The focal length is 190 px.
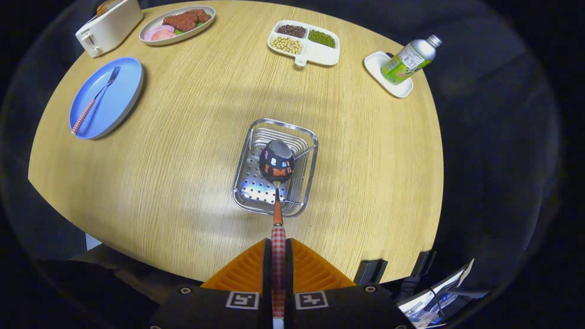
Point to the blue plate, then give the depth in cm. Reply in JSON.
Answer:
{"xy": [124, 84], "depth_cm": 23.2}

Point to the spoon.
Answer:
(276, 169)

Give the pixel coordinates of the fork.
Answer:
[93,101]

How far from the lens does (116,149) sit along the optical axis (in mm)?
228

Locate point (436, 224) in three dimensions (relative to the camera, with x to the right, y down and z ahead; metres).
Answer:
(0.352, 0.166, 0.351)

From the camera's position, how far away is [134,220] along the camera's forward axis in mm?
219

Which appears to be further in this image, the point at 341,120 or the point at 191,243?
the point at 341,120

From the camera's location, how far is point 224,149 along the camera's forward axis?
0.891 feet

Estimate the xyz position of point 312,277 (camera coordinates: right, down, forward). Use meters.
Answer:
(0.012, 0.069, 0.086)

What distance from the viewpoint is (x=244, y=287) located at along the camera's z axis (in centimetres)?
7.6

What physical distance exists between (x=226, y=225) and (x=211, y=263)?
3.00 inches

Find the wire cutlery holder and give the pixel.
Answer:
(252, 146)

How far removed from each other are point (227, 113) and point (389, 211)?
0.342m

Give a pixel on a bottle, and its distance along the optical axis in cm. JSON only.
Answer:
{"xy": [409, 59], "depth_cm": 27.0}

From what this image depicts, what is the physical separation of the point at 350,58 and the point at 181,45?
1.204ft

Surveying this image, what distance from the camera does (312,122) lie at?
30.7 cm

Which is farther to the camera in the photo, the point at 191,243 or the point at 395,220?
the point at 395,220

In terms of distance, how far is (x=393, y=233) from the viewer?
0.314 m

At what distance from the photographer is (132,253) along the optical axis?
0.206 m

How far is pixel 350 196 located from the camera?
303 mm

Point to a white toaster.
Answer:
(110,25)

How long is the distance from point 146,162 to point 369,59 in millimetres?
504
